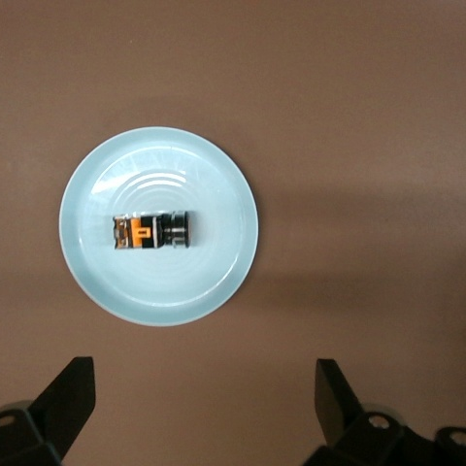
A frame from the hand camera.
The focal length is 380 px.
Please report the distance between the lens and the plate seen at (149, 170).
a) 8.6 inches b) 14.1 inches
b
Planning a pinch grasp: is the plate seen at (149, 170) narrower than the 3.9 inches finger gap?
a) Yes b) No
b
